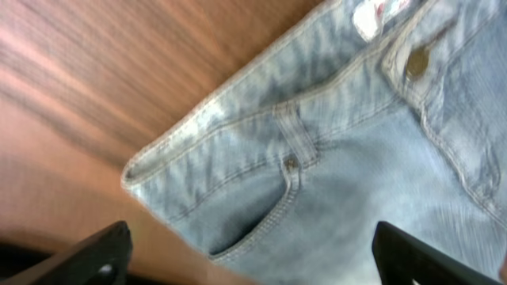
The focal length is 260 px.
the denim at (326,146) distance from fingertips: 98 mm.
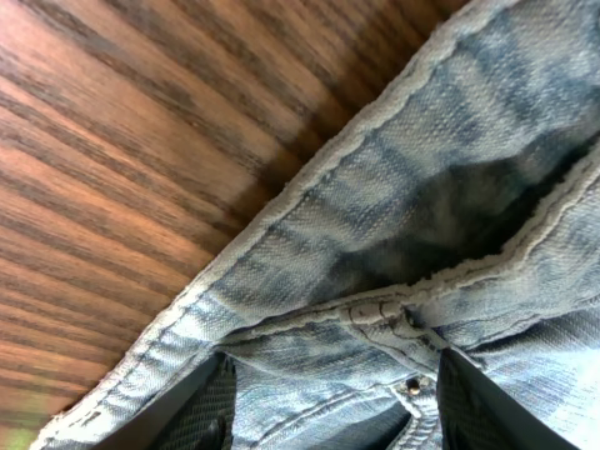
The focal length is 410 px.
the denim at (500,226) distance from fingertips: 50 mm.
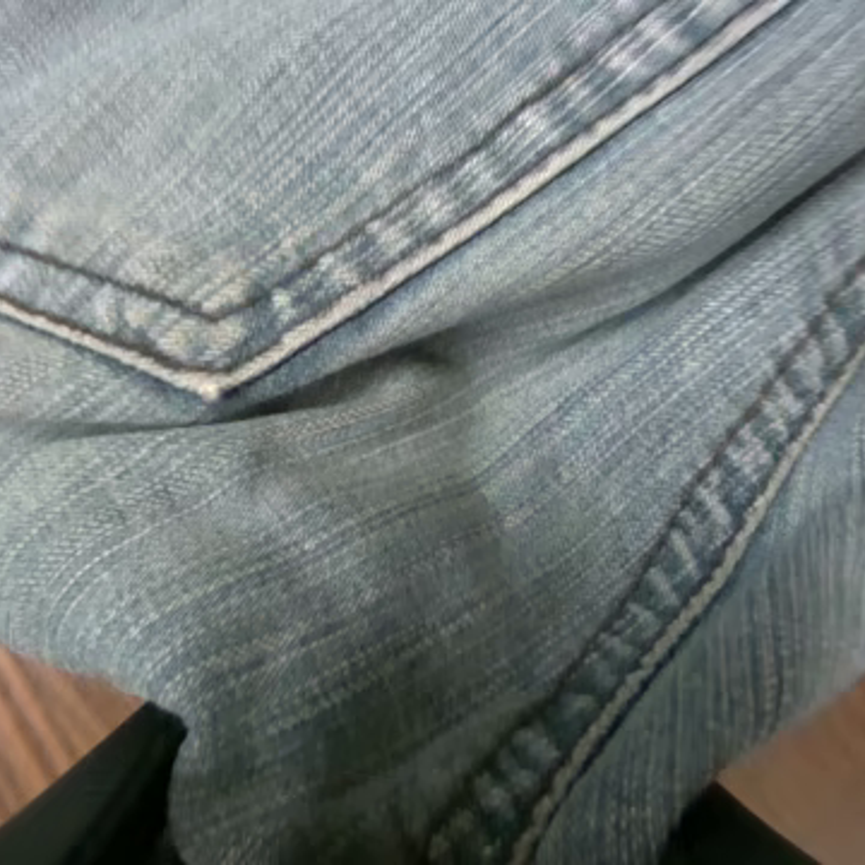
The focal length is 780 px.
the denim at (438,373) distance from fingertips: 48 mm.
